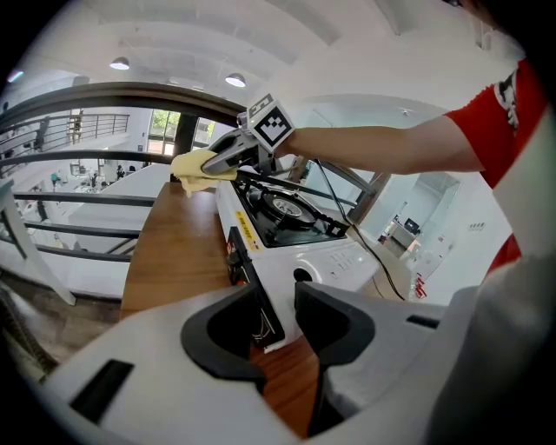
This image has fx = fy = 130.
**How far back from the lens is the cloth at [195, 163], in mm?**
221 mm

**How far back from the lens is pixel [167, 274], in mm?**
141 mm

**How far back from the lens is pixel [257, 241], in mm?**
154 mm

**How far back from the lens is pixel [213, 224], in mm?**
262 mm

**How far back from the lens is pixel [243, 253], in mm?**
135 mm

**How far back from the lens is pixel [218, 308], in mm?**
66 mm

